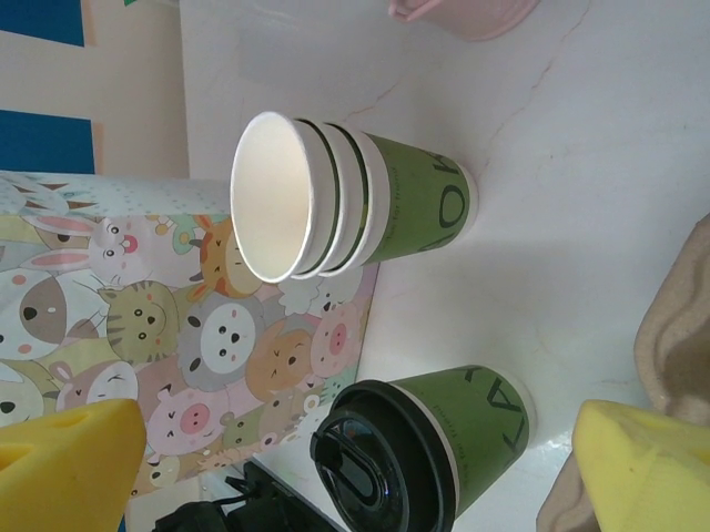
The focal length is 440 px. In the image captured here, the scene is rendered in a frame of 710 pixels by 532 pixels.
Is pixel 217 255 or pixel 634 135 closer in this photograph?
pixel 634 135

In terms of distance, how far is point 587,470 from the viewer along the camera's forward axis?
0.090m

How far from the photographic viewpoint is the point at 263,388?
33.0 cm

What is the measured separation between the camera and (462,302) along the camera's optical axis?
311 millimetres

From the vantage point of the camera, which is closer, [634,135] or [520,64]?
[634,135]

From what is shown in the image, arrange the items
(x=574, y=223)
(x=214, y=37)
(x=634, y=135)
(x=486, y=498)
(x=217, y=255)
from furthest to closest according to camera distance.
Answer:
(x=214, y=37), (x=486, y=498), (x=217, y=255), (x=574, y=223), (x=634, y=135)

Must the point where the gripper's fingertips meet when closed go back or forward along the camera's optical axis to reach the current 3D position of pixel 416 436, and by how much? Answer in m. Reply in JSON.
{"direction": "forward", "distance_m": 0.111}

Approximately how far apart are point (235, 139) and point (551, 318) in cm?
45.5

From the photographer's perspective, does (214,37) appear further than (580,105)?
Yes

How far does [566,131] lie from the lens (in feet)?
0.806

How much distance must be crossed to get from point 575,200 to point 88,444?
251mm

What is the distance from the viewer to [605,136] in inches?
9.08

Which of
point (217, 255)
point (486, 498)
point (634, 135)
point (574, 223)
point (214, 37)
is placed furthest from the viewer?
point (214, 37)

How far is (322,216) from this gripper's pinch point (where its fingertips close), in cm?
12.2

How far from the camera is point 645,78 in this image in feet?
0.704

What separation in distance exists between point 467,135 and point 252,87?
1.074 feet

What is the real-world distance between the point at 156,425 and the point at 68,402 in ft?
0.198

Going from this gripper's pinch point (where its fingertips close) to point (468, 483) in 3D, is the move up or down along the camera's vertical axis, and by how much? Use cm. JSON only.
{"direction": "down", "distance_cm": 7.2}

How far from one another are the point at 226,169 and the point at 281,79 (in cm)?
17.2

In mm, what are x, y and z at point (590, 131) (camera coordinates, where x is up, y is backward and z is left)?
(74, -236, -130)

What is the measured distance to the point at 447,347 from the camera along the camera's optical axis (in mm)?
324

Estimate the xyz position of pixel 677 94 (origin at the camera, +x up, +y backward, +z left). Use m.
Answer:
(0.082, -0.205, -0.154)

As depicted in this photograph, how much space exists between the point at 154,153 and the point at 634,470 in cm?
77.9

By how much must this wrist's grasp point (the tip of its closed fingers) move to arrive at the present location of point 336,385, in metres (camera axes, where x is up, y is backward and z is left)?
(-0.073, -0.298, 0.016)

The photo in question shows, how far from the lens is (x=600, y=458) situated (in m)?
0.085

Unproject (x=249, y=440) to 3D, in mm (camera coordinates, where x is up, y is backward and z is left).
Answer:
(-136, -339, 81)

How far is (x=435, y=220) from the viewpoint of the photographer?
0.261m
